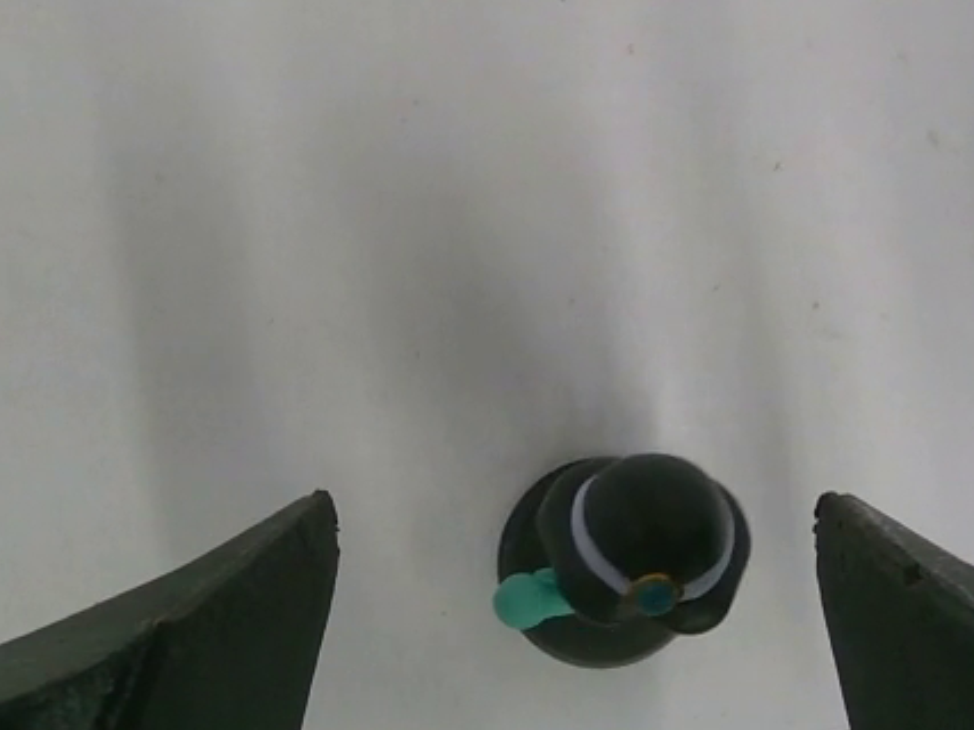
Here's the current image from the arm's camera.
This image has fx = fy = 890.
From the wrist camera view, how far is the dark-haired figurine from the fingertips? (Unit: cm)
roughly 1.0cm

